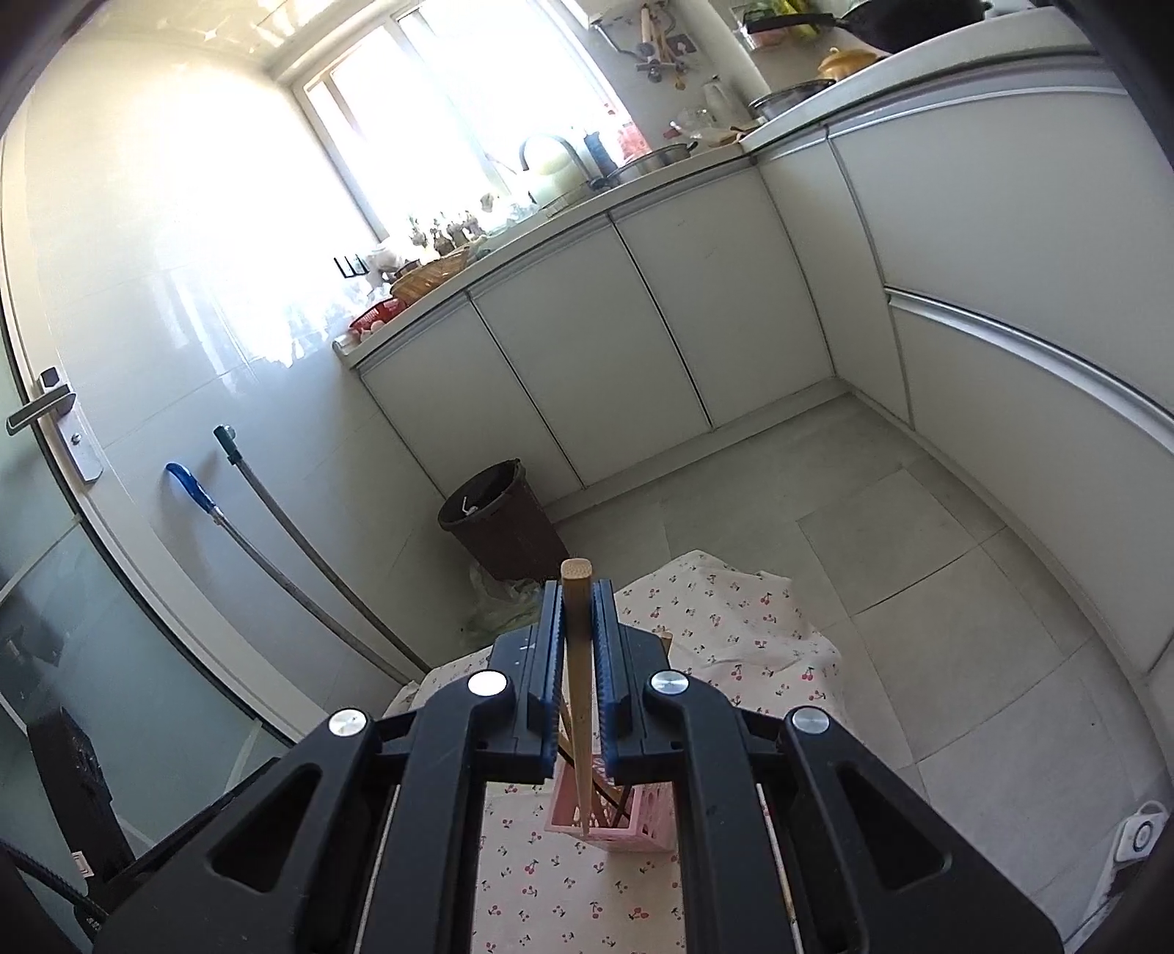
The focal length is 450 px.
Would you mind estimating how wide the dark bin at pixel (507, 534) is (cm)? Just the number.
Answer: 21.2
